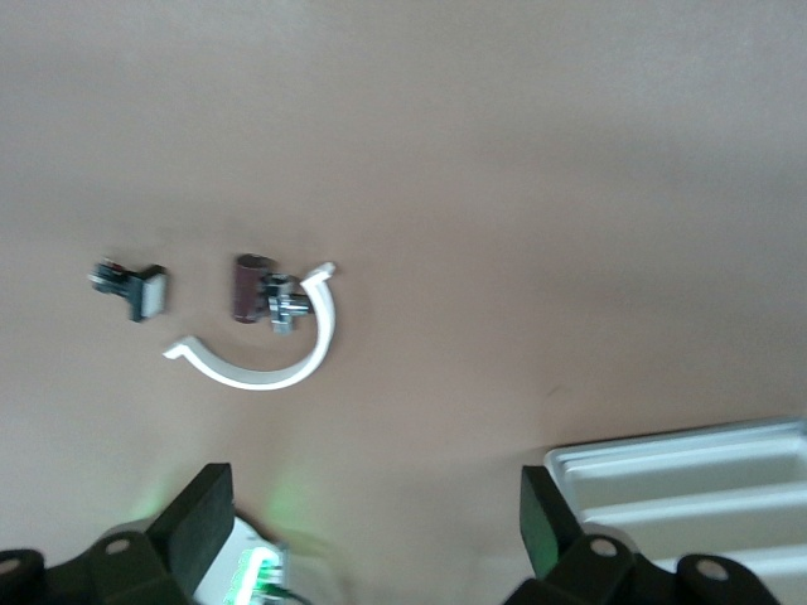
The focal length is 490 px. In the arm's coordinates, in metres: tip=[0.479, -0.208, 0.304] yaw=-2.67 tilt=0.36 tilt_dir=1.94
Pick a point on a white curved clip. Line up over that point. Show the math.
White curved clip: at (236, 377)
Going straight down, the gripper lands at: (407, 229)
Offset right in the image ≈ -0.182 m
Offset up in the image ≈ -0.154 m
Image right, in the arm's axes = (cos(yaw), sin(yaw)) = (cos(-2.67), sin(-2.67)) = (-0.891, -0.454)
Image up, in the arm's axes = (-sin(yaw), cos(yaw)) = (0.454, -0.891)
Move = offset right * image right + offset up * image up = -0.182 * (-0.891, -0.454) + (-0.154) * (0.454, -0.891) = (0.092, 0.220) m
New position = tip + move = (0.479, -0.208) + (0.092, 0.220) = (0.571, 0.012) m
Distance to move = sqrt(0.092^2 + 0.220^2) = 0.238 m
Lined up to begin with (within 0.02 m)? 0.238 >= 0.02, so no
